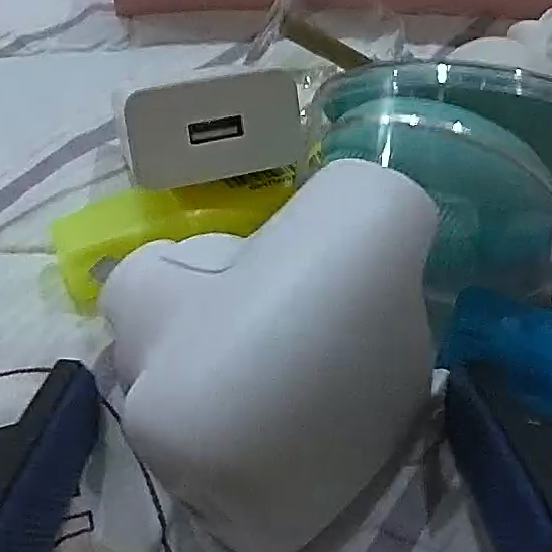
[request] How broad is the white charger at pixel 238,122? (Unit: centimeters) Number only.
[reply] 2.3
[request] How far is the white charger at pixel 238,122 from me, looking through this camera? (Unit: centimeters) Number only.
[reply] 13.7
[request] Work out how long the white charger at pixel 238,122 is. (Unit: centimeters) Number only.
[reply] 4.0
